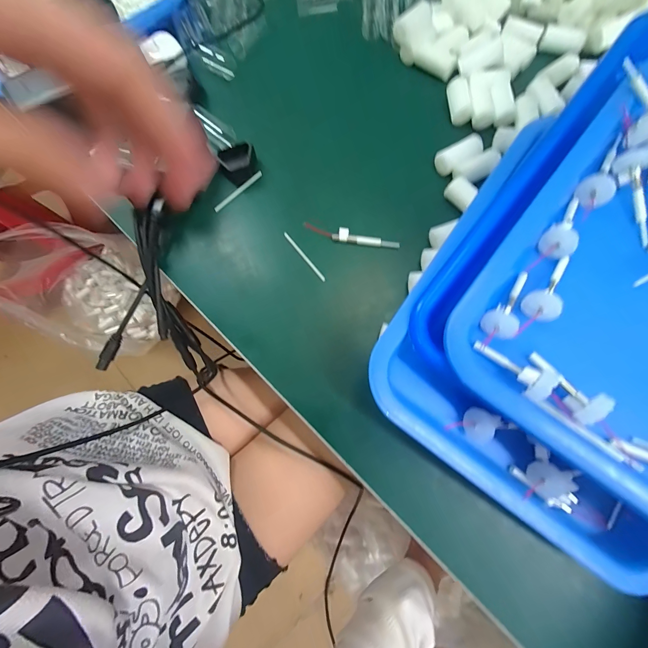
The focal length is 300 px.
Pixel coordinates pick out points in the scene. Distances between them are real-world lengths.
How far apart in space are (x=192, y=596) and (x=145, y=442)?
16.3cm

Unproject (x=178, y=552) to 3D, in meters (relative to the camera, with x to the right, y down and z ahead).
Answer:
(-0.145, 0.228, 0.300)

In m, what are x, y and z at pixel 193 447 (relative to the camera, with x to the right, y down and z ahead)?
(-0.165, 0.156, 0.380)

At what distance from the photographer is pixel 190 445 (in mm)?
380

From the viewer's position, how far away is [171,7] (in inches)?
13.92

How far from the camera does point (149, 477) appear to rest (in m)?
0.306

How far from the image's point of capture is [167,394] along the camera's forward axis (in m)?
0.447

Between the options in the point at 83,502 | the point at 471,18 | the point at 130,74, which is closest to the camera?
the point at 130,74

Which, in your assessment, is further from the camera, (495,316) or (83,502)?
(83,502)

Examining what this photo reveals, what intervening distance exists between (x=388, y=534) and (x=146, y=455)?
1.354 feet

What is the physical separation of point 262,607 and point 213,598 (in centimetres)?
73.5

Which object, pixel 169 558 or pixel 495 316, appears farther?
pixel 169 558

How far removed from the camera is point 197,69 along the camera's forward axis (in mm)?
352

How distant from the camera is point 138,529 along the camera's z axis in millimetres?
287

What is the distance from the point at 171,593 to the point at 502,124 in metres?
0.546

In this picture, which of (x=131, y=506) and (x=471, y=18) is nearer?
(x=131, y=506)

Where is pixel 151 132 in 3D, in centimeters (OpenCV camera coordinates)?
(-7.0, -7.7, 12.2)

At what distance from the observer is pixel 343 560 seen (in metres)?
0.560

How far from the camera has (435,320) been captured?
0.643 feet

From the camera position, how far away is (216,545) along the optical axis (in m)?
0.329

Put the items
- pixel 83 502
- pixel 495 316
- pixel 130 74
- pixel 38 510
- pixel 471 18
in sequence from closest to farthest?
pixel 130 74 → pixel 495 316 → pixel 38 510 → pixel 83 502 → pixel 471 18

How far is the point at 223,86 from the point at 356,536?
742 millimetres

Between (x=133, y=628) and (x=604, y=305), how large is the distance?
1.476 feet
